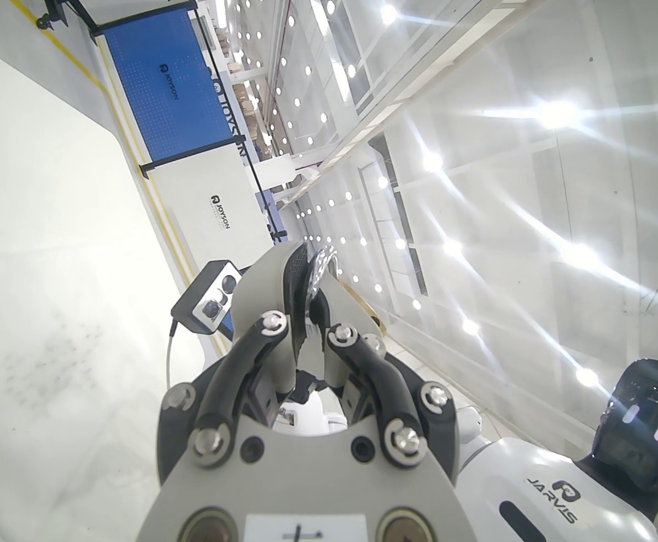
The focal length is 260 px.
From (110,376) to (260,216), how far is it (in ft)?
9.537

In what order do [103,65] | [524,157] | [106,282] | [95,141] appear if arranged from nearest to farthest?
[106,282] < [95,141] < [103,65] < [524,157]

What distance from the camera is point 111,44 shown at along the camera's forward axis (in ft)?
7.551

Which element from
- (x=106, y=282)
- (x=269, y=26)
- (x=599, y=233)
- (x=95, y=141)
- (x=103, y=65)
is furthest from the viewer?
(x=269, y=26)

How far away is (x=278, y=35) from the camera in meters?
6.691

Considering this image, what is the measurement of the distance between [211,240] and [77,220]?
2.831 metres

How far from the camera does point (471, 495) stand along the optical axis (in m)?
0.397

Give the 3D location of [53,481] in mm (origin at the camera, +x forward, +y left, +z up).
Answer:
(179, 225, -173)

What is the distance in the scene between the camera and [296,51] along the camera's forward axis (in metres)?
6.738

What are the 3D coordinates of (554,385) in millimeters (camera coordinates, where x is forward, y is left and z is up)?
(5037, -4397, -2230)

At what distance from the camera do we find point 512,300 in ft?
16.890

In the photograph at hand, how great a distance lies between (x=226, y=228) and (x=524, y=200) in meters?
4.696

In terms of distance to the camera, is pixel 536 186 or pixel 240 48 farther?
pixel 240 48

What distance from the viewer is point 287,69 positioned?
7.342 m

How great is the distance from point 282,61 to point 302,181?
343.6 centimetres

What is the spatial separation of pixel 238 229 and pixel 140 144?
4.364ft

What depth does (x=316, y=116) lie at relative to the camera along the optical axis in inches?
290.91

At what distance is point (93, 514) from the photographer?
0.204 metres

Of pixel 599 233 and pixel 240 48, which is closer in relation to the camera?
pixel 599 233

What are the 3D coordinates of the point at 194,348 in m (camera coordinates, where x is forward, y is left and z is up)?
(0.628, 0.334, -0.193)

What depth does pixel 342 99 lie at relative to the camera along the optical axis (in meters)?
6.286

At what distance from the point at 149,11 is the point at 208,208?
2.112 m

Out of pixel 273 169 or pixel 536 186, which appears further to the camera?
pixel 273 169
